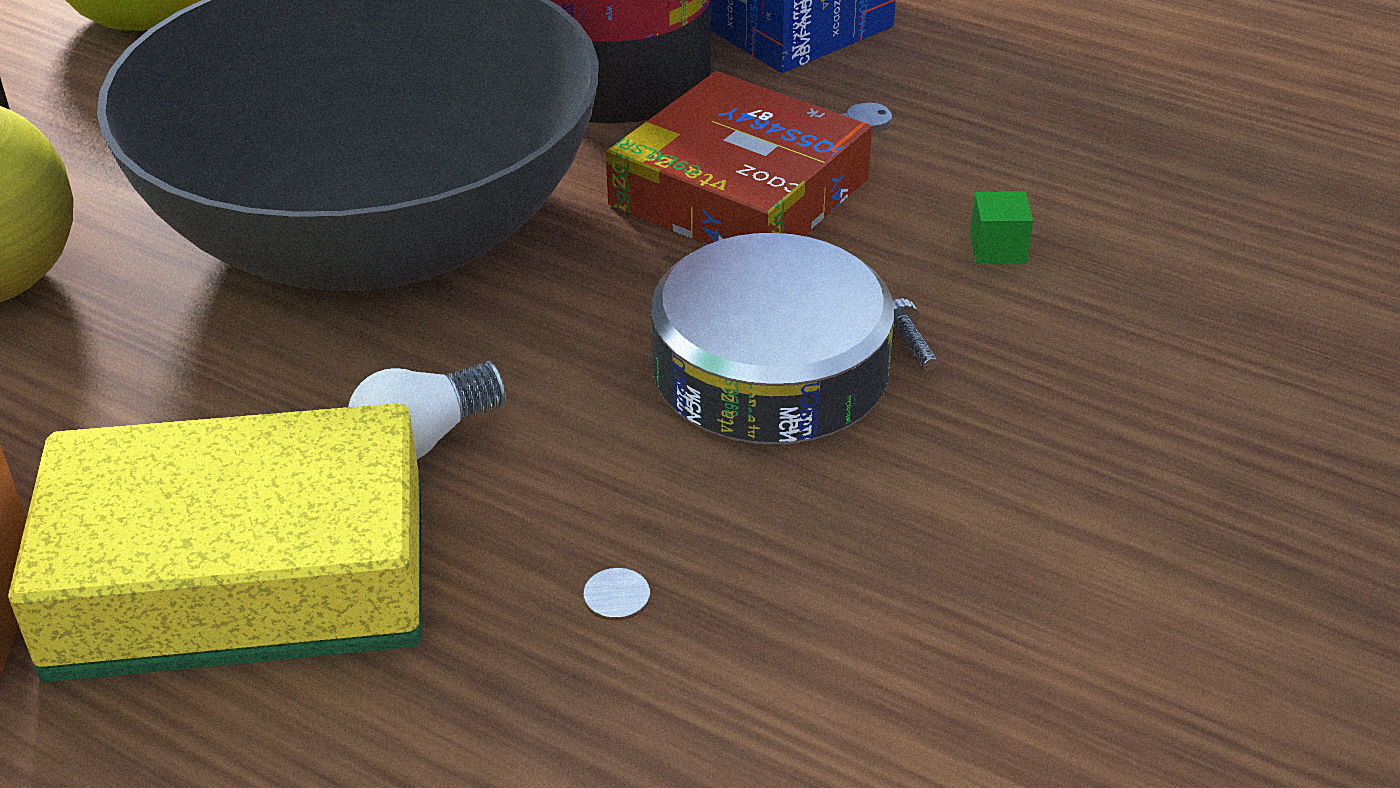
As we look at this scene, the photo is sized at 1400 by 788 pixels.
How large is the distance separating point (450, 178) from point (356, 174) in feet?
0.130

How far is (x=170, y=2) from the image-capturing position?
790 mm

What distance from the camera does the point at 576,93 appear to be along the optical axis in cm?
68.0

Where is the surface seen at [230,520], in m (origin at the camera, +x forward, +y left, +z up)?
(0.515, 0.140, -0.038)

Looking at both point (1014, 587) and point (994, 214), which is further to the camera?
point (994, 214)

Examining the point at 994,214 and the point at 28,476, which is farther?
the point at 994,214

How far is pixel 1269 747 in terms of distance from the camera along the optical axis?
496 millimetres

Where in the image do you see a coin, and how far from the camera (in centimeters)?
(616, 594), 54.0 centimeters

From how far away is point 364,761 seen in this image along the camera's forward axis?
49.3cm

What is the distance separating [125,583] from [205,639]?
1.20 inches

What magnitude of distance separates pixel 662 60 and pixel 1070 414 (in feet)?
0.820

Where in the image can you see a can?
[771,338]

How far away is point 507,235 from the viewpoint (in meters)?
0.642

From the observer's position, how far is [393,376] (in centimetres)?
57.4

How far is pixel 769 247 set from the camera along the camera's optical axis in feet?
2.049

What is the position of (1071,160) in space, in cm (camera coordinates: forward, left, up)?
(73.2, -15.7, 9.9)

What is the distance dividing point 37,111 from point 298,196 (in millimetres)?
149

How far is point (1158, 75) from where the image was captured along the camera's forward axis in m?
0.786

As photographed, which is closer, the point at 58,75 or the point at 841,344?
the point at 841,344
